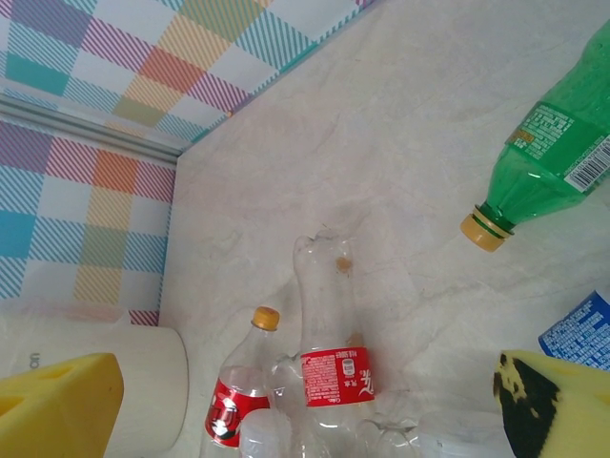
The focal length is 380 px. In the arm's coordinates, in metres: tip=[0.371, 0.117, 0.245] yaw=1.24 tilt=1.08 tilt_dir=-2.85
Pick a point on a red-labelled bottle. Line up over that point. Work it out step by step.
Red-labelled bottle: pixel (240, 391)
Going straight down, the gripper lands at: (576, 363)
Offset right in the picture ≈ -0.315 m
Offset up in the picture ≈ -0.028 m
Picture right, in the arm's axes = (cos(yaw), sin(yaw)) = (cos(1.24), sin(1.24)) = (0.325, 0.946)
Picture up, in the arm's axes = (-sin(yaw), cos(yaw)) = (-0.946, 0.325)
Move = offset right · picture right + offset up · picture up = -0.315 · (0.325, 0.946) + (-0.028) · (-0.946, 0.325) = (-0.076, -0.307) m
Target = tip + move = (0.371, 0.117) + (-0.076, -0.307) = (0.295, -0.190) m
Distance to move = √((-0.076)² + (-0.307)²) = 0.316 m
Lined up before moving (within 0.02 m)? 0.316 ≥ 0.02, so no
